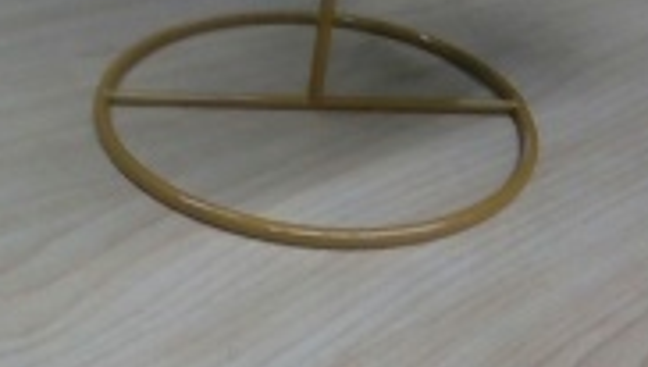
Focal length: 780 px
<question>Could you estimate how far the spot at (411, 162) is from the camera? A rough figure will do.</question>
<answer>27cm</answer>
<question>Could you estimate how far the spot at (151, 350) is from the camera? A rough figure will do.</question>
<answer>19cm</answer>
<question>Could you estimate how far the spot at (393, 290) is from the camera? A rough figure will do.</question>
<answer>21cm</answer>
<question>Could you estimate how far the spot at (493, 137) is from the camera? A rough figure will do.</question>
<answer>29cm</answer>
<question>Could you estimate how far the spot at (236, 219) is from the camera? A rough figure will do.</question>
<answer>23cm</answer>
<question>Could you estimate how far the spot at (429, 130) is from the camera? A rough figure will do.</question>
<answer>29cm</answer>
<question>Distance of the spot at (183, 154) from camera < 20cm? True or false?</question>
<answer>false</answer>
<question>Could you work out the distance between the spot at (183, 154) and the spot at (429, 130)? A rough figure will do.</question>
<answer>9cm</answer>
